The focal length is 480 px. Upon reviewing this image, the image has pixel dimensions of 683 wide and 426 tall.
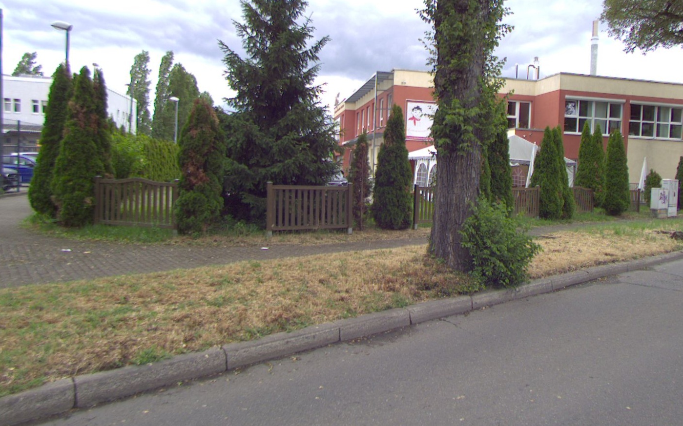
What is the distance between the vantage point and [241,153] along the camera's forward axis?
1143 cm

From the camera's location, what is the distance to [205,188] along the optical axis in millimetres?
9641

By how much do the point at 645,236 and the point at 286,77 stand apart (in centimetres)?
947

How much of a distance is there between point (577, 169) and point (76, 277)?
19.0 meters

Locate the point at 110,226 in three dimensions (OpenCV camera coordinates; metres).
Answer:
(-4.67, 0.26, 10.21)

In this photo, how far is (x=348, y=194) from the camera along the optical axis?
1095cm

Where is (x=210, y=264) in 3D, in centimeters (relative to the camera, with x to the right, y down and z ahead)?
(-183, 69, 698)

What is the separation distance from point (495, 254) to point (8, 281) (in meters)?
6.08

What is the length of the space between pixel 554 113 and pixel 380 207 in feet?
60.9

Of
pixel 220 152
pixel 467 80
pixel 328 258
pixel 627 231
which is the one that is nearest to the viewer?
pixel 467 80

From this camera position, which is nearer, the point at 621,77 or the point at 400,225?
the point at 400,225

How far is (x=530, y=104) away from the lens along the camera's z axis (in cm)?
2788

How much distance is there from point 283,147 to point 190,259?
12.5 feet

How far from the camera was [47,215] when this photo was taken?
1076cm

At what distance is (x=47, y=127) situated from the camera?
10.9 m

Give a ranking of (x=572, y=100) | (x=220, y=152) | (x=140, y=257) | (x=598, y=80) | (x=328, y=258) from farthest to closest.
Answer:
(x=572, y=100)
(x=598, y=80)
(x=220, y=152)
(x=140, y=257)
(x=328, y=258)

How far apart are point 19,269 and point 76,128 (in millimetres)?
4304

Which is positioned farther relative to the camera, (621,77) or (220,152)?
(621,77)

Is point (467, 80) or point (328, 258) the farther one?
point (328, 258)

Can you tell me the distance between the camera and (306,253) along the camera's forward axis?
8.51 metres

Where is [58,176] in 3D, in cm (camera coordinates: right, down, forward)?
(-580, -74, 1038)

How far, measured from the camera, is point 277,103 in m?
12.1

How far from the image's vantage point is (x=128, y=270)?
6.74 m
